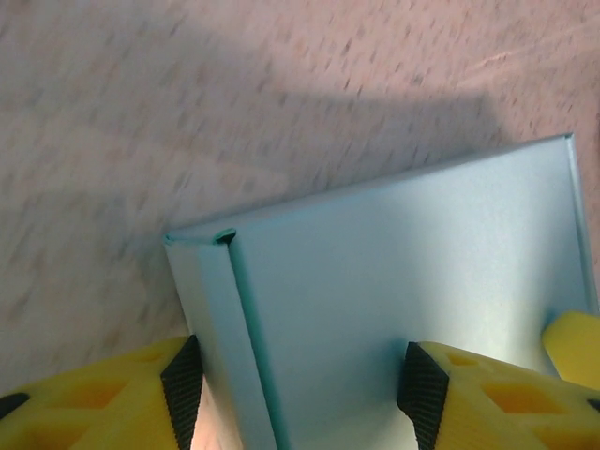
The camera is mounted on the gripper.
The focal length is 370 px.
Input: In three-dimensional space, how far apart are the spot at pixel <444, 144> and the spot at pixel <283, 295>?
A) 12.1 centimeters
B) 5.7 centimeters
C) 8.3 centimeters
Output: A) 12.1 centimeters
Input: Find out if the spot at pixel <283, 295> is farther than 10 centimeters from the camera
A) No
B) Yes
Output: A) No
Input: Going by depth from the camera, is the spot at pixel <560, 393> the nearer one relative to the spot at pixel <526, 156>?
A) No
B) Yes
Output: B) Yes
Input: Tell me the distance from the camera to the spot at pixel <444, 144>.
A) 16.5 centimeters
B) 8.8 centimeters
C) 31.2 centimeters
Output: A) 16.5 centimeters
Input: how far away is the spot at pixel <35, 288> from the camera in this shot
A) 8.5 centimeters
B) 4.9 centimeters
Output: A) 8.5 centimeters
